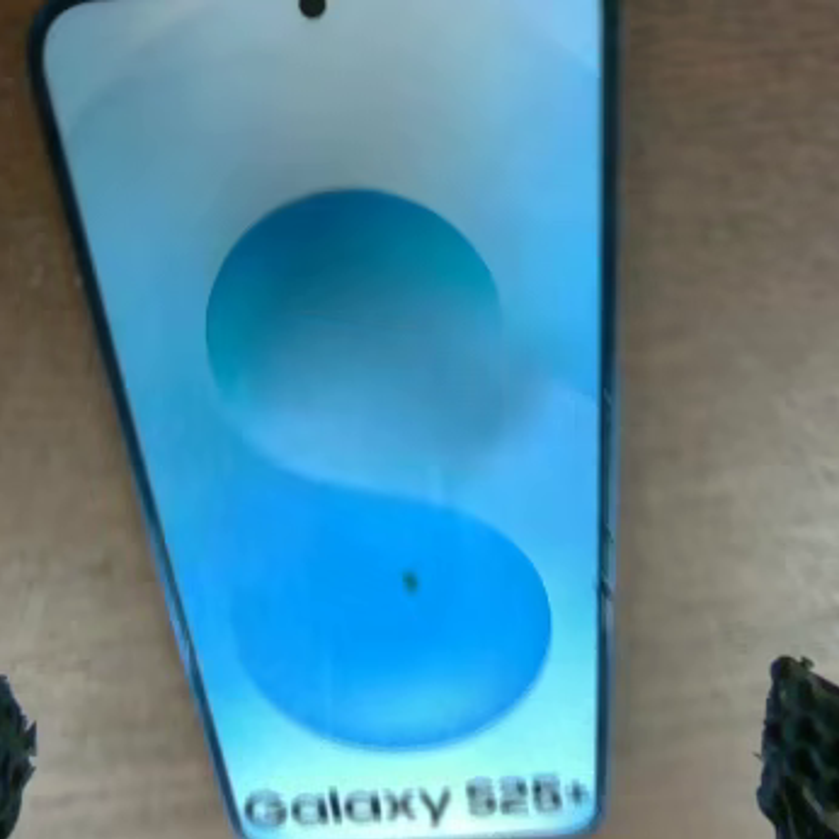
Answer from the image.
Q1. Straight-line distance, gripper fingertips to the phone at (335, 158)? Tell me briefly.
A1. About 72 mm from the phone.

